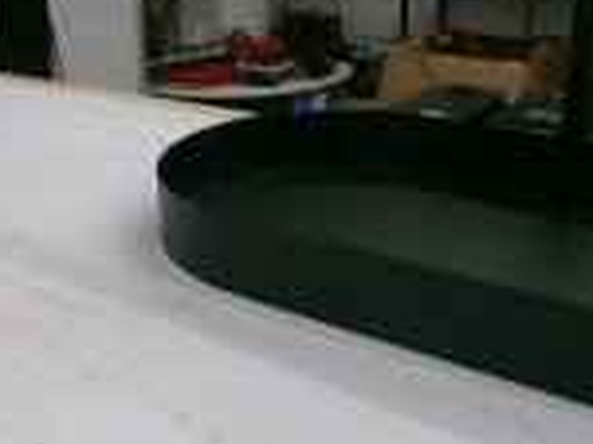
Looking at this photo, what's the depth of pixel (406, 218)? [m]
Close to 0.370 metres.
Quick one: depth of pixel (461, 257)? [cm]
It's roughly 33.2 centimetres from the lens.
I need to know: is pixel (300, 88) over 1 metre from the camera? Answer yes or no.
Yes
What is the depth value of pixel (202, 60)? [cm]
Roughly 305.7 centimetres.
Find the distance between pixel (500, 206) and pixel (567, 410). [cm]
approx 15.9 centimetres
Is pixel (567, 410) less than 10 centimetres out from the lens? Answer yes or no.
No
